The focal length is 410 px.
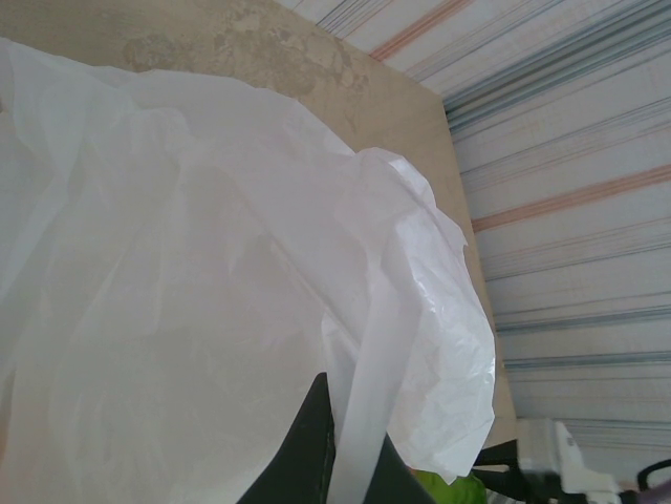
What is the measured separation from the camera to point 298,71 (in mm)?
508

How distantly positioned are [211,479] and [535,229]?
0.73m

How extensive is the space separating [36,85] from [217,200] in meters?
0.14

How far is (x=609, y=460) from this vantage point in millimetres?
731

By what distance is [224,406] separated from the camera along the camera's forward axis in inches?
12.12

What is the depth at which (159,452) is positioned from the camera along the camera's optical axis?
0.28 meters

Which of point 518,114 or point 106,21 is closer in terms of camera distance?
point 106,21

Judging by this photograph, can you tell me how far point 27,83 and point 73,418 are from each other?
21.9 cm

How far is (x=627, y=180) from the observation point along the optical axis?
69.7 cm

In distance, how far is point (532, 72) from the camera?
0.77 meters

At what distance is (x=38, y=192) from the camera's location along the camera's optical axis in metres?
0.26

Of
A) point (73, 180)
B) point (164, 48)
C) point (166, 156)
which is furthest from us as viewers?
point (164, 48)

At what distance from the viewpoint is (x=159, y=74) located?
0.35 meters

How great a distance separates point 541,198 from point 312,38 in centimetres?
52.7

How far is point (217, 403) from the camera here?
30.6 cm

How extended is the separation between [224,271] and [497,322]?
2.284ft

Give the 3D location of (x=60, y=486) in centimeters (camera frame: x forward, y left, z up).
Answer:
(23.6, 15.8, -13.8)

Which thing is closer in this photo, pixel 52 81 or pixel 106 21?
pixel 52 81

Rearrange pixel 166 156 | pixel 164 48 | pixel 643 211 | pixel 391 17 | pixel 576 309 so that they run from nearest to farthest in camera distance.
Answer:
pixel 166 156 < pixel 164 48 < pixel 391 17 < pixel 643 211 < pixel 576 309

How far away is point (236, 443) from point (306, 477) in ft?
0.89

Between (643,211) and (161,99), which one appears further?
(643,211)

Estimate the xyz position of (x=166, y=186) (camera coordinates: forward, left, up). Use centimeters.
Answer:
(30.7, 12.5, 4.7)

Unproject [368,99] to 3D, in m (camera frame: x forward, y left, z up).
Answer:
(0.624, -0.057, 0.229)
